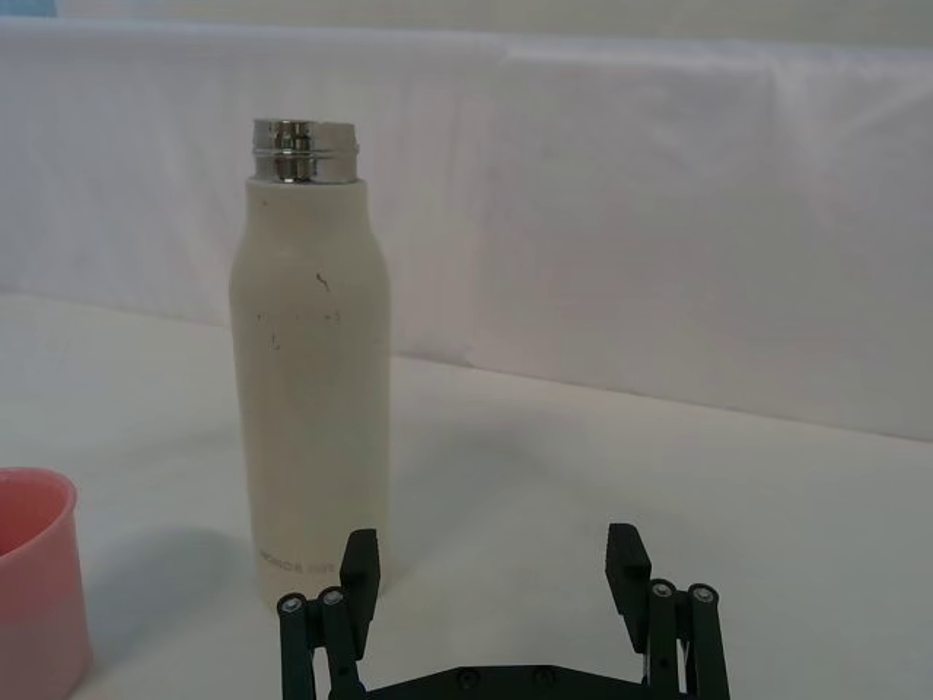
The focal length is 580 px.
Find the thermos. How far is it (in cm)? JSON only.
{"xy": [314, 366], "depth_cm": 22.2}
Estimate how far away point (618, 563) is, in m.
0.159
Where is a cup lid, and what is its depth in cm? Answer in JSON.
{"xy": [31, 576], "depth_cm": 19.7}
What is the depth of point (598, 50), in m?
0.442
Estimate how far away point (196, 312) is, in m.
0.645
